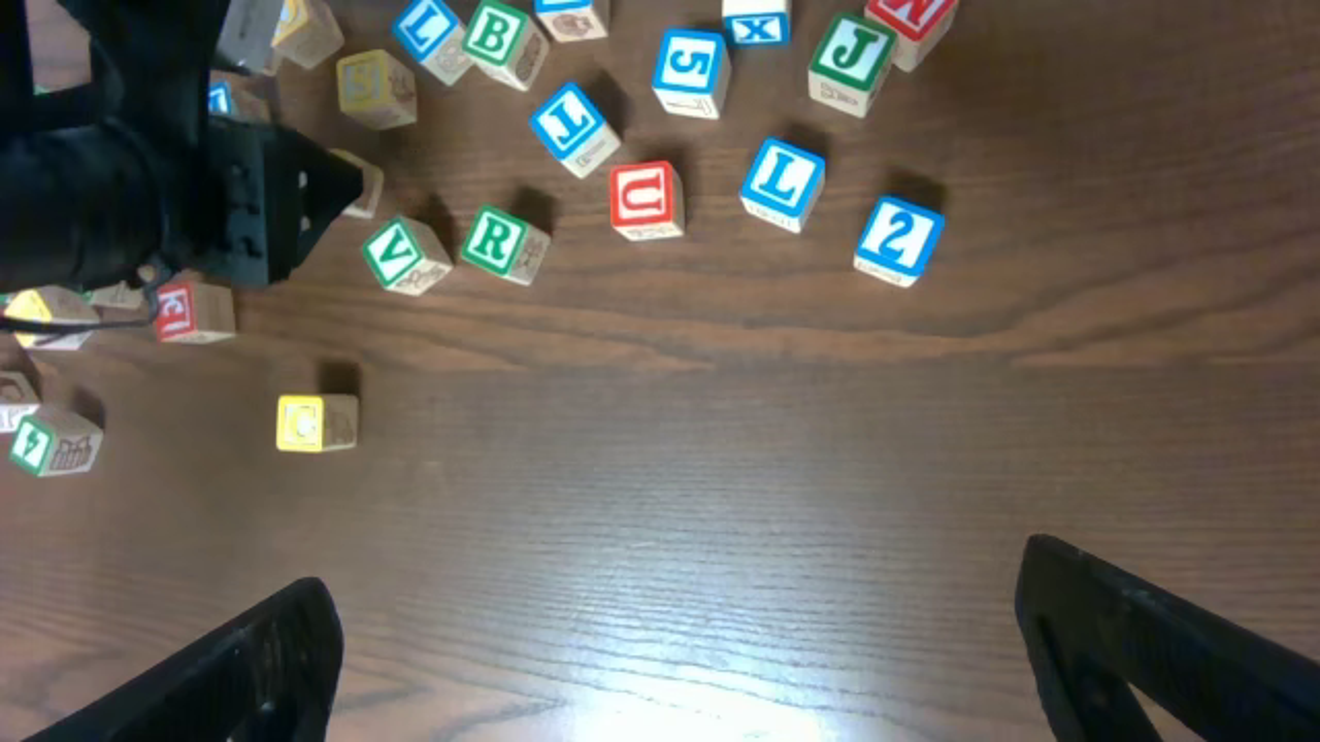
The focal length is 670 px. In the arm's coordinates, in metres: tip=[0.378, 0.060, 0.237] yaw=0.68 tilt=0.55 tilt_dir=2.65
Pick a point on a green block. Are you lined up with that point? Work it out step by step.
Green block: at (498, 235)
Spot straight below the gripper: (772, 476)
Error right in the image: about -0.133 m
Error up in the image: about 0.120 m
Image right, in the arm's axes = (cos(yaw), sin(yaw)) = (cos(0.68), sin(0.68)) = (0.778, 0.629)
Image up, in the arm's axes = (-sin(yaw), cos(yaw)) = (-0.629, 0.778)
Move = error right * image right + error up * image up = -0.133 * (0.778, 0.629) + 0.120 * (-0.629, 0.778) = (-0.179, 0.010) m
New position = tip + move = (0.378, 0.060) + (-0.179, 0.010) = (0.199, 0.070) m
Length of the move = sqrt((-0.179)^2 + 0.010^2) = 0.179 m
Lined up (within 0.02 m)? 0.179 >= 0.02, so no
